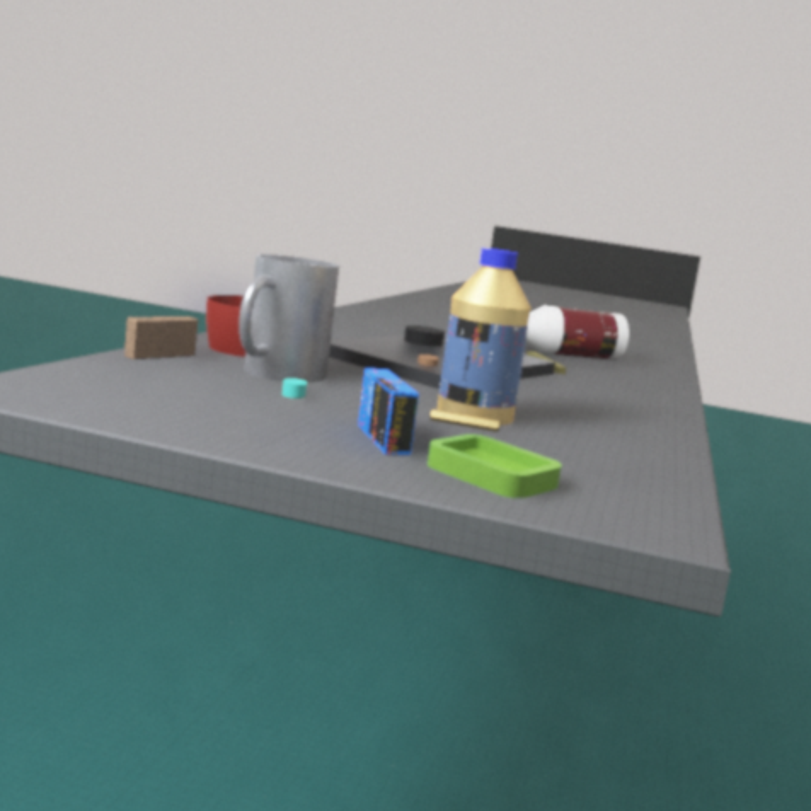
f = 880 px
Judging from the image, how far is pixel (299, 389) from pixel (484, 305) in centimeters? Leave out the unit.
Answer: 16.7
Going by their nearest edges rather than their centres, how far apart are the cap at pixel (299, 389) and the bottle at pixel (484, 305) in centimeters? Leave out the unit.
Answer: 11.1
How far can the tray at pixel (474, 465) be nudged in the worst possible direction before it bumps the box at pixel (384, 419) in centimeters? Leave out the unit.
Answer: 1.6
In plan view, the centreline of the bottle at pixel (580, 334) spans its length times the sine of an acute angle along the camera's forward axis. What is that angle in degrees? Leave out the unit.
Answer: 13
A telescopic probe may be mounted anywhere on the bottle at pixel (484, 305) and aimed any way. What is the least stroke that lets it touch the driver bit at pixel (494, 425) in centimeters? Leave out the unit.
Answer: 0.6
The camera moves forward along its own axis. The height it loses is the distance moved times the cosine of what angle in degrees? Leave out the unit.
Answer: 77
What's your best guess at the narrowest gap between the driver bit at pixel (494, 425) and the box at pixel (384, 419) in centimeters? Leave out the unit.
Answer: 5.3
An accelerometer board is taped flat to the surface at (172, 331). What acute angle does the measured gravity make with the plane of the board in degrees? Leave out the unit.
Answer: 0
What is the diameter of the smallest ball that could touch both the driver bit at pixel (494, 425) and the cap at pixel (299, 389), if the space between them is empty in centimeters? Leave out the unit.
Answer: 10.7
